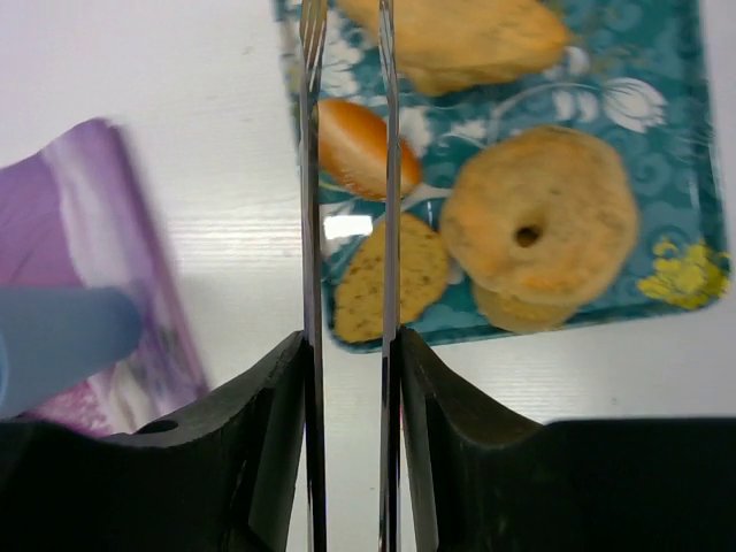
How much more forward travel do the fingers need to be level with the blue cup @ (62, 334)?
About 6.9 centimeters.
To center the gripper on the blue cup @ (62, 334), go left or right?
Left.
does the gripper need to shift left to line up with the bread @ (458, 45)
No.
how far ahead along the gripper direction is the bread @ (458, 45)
About 18.4 centimeters.
